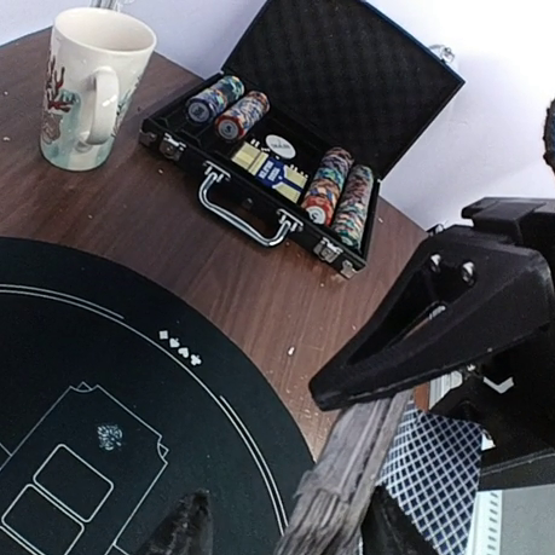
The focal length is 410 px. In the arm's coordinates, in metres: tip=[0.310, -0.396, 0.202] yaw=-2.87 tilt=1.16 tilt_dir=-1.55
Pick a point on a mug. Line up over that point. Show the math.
Mug: pixel (110, 71)
Where the gripper would land: (286, 510)
Error right in the image: about -0.123 m
Error up in the image: about 0.282 m
Image right, in the arm's axes = (cos(yaw), sin(yaw)) = (cos(-2.87), sin(-2.87)) = (-0.963, -0.268)
Image up, in the arm's axes = (-sin(yaw), cos(yaw)) = (0.268, -0.963)
Move = error right * image right + error up * image up = -0.123 * (-0.963, -0.268) + 0.282 * (0.268, -0.963) = (0.194, -0.239) m
Goal = tip + move = (0.310, -0.396) + (0.194, -0.239) = (0.504, -0.635) m
Distance to move = sqrt(0.194^2 + (-0.239)^2) = 0.308 m
Lined up before moving (within 0.02 m)? 0.308 >= 0.02, so no
